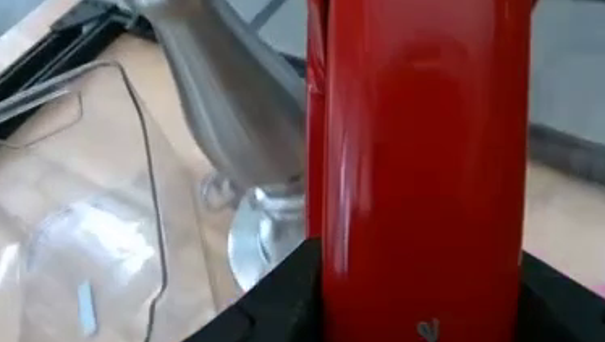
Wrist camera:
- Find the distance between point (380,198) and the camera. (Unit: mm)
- 74 millimetres
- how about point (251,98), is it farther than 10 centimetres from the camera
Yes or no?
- Yes
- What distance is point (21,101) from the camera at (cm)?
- 58.8 centimetres
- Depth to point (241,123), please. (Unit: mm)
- 239 millimetres
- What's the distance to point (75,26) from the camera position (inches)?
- 24.7 inches
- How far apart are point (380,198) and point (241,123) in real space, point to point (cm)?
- 17.1 centimetres
